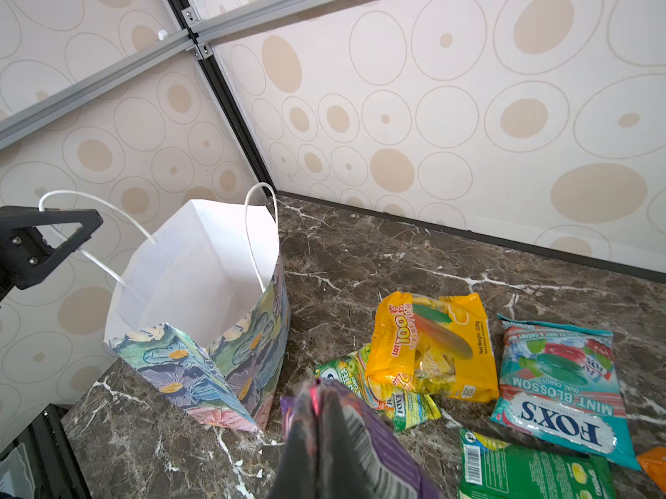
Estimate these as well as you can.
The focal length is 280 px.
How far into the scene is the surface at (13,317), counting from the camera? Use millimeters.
501
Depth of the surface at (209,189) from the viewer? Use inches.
30.3
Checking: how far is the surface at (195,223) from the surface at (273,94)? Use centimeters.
40.7
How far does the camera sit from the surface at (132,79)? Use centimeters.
56.7
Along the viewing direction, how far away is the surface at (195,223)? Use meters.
0.395
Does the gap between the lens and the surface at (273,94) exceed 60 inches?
No.
